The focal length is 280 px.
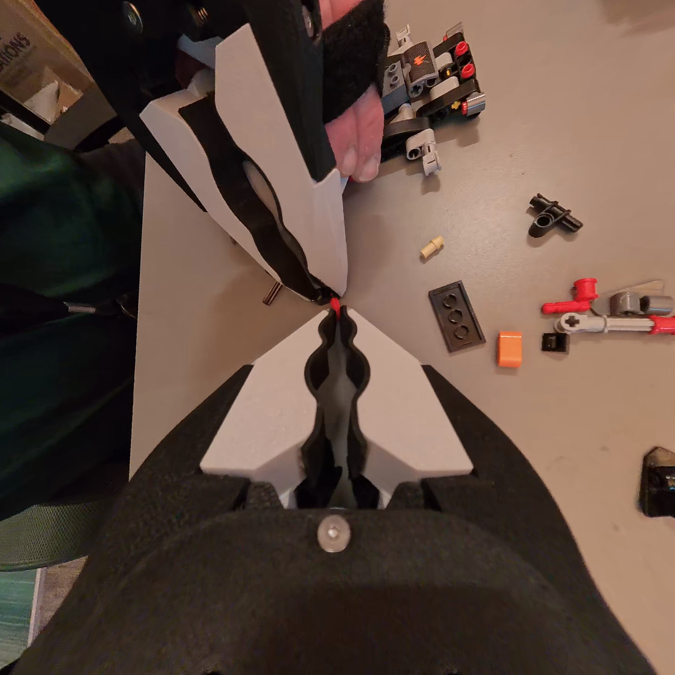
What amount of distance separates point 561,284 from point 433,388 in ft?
0.289

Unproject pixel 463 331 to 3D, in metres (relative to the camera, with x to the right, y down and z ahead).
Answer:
(0.060, -0.003, 0.134)

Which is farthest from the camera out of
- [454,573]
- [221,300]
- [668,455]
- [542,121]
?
[221,300]

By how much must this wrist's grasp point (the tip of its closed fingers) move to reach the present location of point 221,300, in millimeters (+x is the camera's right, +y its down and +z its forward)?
(-78, -10, 37)

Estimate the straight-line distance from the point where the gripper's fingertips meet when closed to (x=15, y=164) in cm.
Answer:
25.0

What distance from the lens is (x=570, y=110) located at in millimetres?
137

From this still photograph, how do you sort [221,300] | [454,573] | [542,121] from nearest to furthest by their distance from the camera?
[454,573], [542,121], [221,300]

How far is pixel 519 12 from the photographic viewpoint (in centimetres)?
15.7

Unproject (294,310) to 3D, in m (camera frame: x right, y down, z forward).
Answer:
(-0.025, -0.016, 0.168)

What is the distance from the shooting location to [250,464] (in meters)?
0.064

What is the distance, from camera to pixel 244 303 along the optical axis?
0.598ft

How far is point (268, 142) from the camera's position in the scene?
9.4 centimetres

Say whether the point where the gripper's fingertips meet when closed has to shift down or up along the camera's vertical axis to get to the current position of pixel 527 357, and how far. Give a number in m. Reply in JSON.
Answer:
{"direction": "down", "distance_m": 0.023}

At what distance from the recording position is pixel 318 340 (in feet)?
0.346

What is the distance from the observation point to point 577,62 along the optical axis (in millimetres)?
141

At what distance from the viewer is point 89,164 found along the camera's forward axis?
26.2 cm

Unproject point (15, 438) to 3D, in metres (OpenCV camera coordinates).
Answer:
(-0.207, 0.065, 0.182)

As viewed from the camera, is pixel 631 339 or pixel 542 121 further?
pixel 542 121

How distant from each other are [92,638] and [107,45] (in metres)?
0.148

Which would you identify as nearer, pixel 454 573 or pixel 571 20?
pixel 454 573

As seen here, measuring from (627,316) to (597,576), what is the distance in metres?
0.097

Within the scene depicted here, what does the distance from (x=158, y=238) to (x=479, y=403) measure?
9.91 inches

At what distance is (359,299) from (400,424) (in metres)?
0.092

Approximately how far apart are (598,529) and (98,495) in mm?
363

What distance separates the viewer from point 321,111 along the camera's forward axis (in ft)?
0.282

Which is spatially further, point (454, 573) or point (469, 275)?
point (469, 275)

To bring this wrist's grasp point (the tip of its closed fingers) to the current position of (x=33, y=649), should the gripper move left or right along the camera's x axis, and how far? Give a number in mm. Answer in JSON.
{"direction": "left", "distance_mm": 44}
